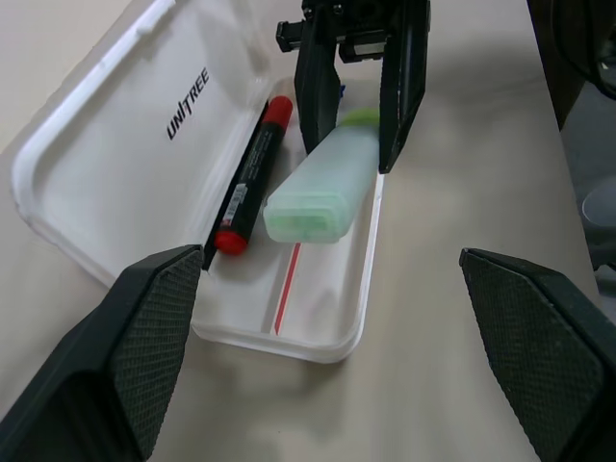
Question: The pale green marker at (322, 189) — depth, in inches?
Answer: About 4.7 inches from the camera.

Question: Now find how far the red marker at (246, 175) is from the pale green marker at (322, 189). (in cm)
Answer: Just about 10.5 centimetres.

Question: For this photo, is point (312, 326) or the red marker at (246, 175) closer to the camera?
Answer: Point (312, 326) is closer to the camera.

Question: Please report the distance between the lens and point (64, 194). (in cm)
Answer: Somewhere near 12.8 centimetres.

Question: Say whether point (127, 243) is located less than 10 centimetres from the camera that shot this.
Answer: no

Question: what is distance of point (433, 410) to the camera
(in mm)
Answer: Maybe 149 millimetres.

